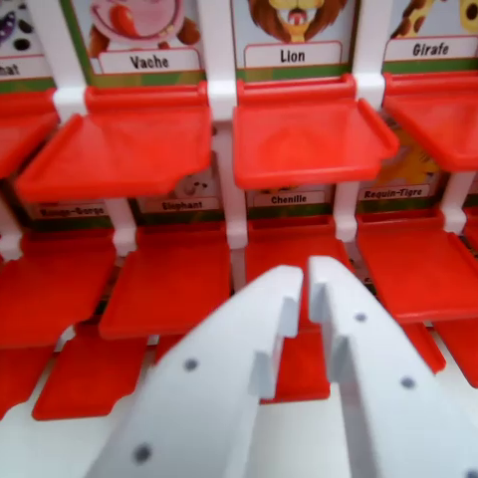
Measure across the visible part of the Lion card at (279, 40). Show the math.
Real span ≈ 2.5 cm
Opposite edges: (235, 40), (353, 40)
Apparent span = 353 - 235 = 118 px
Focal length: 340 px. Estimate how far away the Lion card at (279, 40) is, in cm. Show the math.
Distance = focal length · real span / apparent span = 340 · 2.5 / 118 = 7.2 cm
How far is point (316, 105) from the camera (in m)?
0.073
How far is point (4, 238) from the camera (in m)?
0.096
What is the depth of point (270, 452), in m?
0.136
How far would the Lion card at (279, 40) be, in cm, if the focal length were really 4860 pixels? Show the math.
Distance = focal length · real span / apparent span = 4860 · 2.5 / 118 = 103.0 cm
